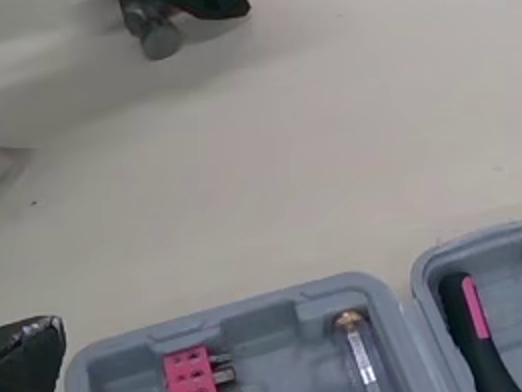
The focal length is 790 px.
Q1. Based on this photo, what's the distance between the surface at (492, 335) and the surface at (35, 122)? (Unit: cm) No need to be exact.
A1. 25 centimetres.

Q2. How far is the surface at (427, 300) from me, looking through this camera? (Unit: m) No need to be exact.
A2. 0.28 metres.

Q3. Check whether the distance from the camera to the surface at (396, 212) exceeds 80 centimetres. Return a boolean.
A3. False

